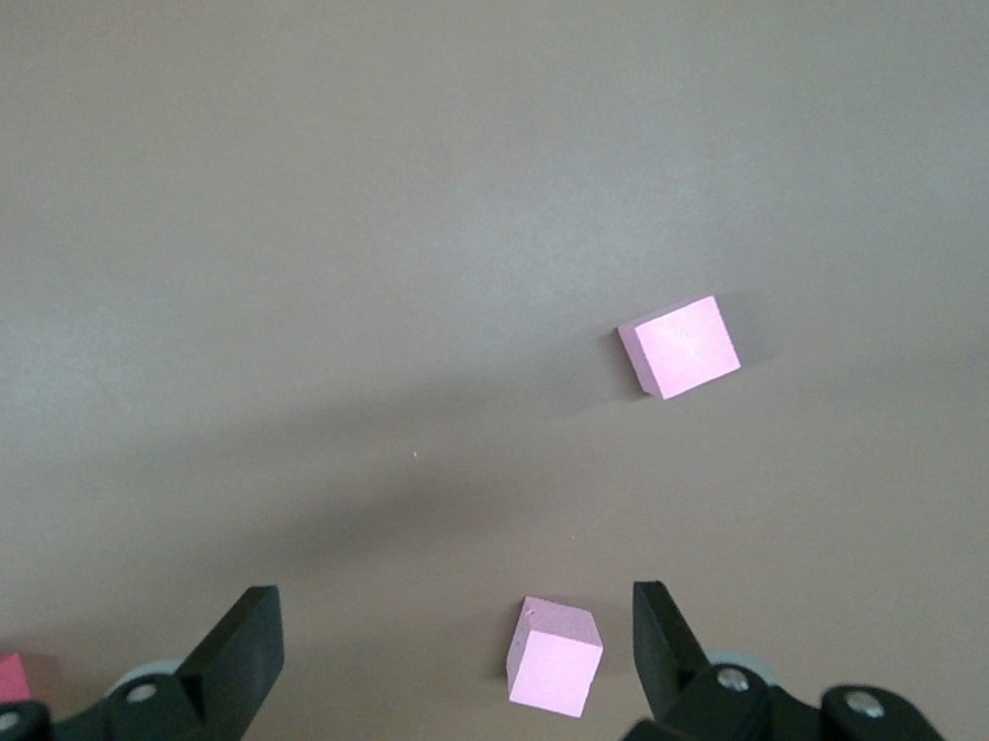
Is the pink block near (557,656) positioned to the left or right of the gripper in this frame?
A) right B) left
A) right
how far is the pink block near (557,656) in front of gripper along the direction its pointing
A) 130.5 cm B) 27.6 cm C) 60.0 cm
B) 27.6 cm
